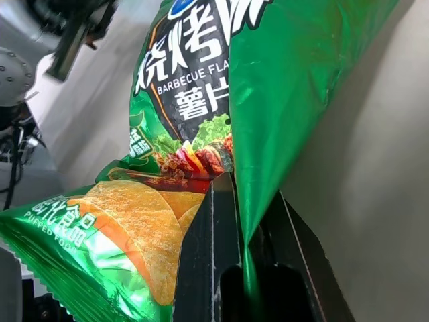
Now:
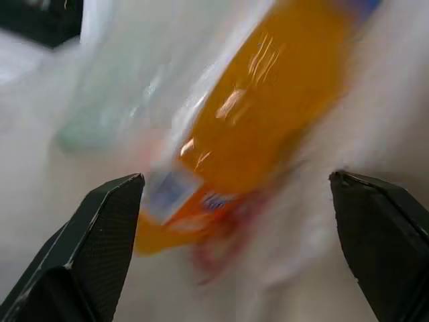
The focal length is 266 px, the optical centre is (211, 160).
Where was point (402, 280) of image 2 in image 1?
on the gripper
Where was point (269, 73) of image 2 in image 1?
out of view
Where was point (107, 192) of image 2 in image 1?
on the gripper
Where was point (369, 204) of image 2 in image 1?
on the gripper
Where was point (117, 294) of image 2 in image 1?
on the gripper
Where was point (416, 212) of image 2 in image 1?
on the gripper
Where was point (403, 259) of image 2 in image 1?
on the gripper
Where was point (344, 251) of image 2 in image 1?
on the gripper
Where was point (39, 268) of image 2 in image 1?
on the gripper
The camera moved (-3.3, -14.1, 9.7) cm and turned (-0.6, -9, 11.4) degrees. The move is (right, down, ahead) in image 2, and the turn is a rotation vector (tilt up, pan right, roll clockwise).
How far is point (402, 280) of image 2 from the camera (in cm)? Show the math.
Same point in image 1: it moves with the camera, so can't triangulate
Depth by eye: about 6.3 cm
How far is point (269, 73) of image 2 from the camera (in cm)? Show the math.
Same point in image 1: out of view, so can't triangulate
Depth by eye: about 8.9 cm
